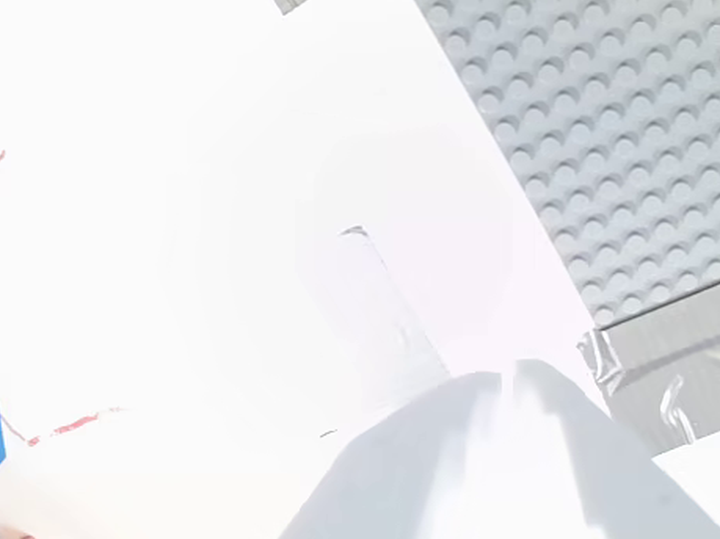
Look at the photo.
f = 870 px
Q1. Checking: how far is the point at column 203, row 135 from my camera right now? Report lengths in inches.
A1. 8.9 in

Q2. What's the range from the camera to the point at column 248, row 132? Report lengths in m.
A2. 0.223 m

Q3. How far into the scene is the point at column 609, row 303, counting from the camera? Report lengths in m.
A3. 0.218 m

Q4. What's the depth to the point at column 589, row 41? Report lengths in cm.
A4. 18.7 cm

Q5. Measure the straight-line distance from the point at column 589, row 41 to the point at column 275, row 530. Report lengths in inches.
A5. 8.0 in

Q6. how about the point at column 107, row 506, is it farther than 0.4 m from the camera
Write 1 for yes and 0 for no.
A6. 0

